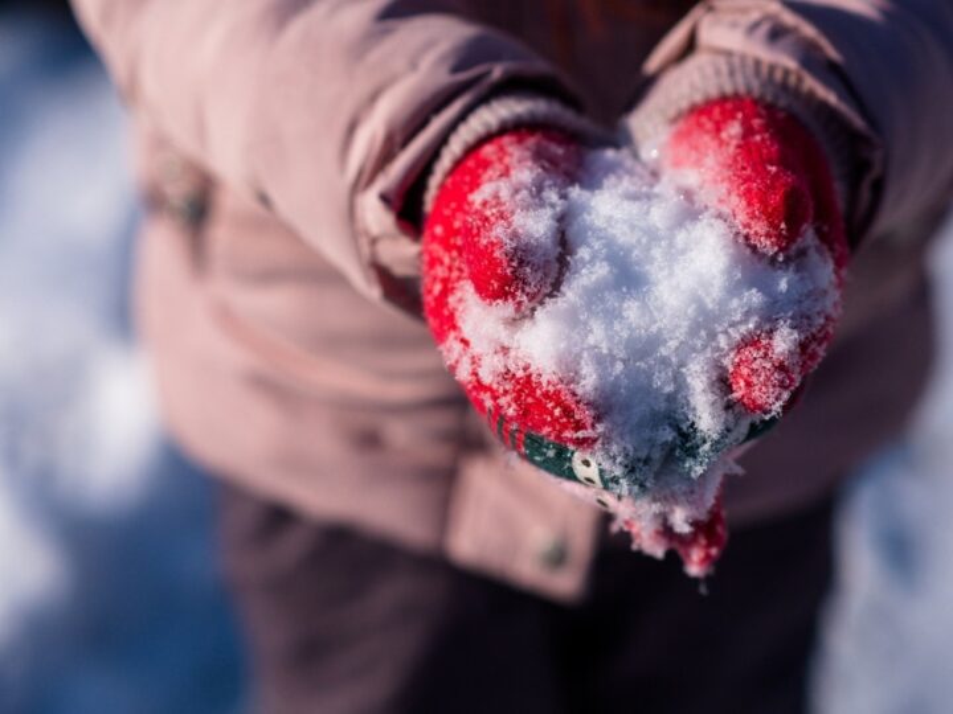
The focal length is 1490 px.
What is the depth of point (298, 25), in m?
0.64
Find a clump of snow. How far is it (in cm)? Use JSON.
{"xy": [647, 321], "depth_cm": 53.2}
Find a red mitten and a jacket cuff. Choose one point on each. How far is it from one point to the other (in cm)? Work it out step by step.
Red mitten: pixel (504, 274), depth ~ 52.4 cm
Jacket cuff: pixel (753, 85), depth ~ 58.0 cm
Offset across the image ~ 12.4 cm
Depth offset = 58.0 - 52.4 = 5.6 cm
Straight-line distance = sqrt(offset across the image**2 + depth offset**2) = sqrt(12.4**2 + 5.6**2) = 13.6 cm
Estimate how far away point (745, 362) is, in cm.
52.5
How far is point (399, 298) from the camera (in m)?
0.63
